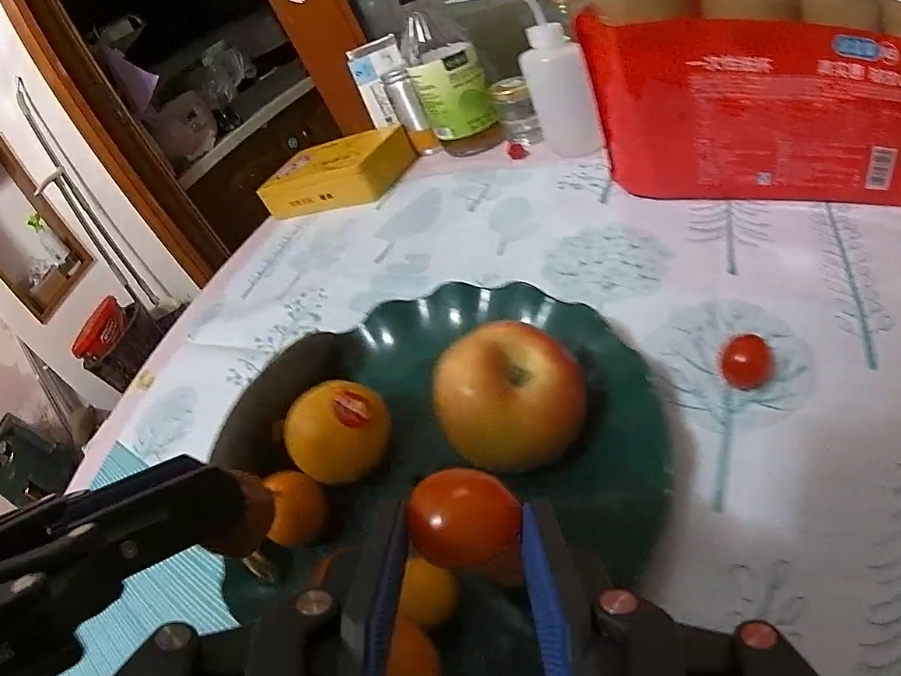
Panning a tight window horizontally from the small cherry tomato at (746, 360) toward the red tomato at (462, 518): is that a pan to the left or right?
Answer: Left.
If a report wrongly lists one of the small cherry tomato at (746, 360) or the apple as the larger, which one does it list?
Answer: The small cherry tomato.
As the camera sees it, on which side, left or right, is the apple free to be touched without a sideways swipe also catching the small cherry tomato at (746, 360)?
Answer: Left.
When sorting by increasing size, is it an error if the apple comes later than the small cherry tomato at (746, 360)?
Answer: No.
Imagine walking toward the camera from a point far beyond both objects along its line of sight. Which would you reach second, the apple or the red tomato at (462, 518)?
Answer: The red tomato.
